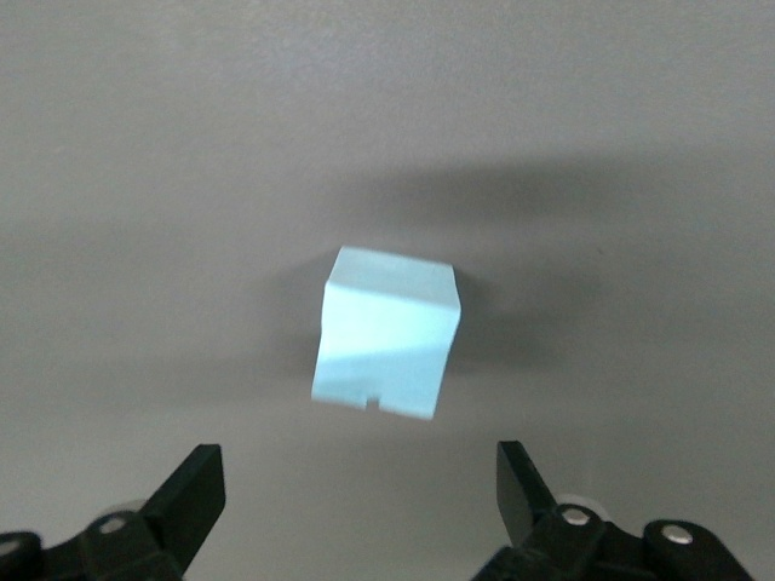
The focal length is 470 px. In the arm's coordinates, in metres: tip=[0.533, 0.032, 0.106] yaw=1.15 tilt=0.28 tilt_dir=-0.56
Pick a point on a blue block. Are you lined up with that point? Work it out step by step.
Blue block: at (388, 333)
Spot straight below the gripper: (373, 387)
Error right in the image ≈ 0.007 m
Error up in the image ≈ 0.027 m
Image right, in the arm's axes = (cos(yaw), sin(yaw)) = (cos(1.15), sin(1.15)) = (0.408, 0.913)
Image up, in the arm's axes = (-sin(yaw), cos(yaw)) = (-0.913, 0.408)
Move = error right · image right + error up · image up = 0.007 · (0.408, 0.913) + 0.027 · (-0.913, 0.408) = (-0.022, 0.017) m
Goal = tip + move = (0.533, 0.032) + (-0.022, 0.017) = (0.511, 0.049) m
Distance to move = √((-0.022)² + 0.017²) = 0.028 m
Lined up (within 0.02 m)? 0.028 ≥ 0.02, so no
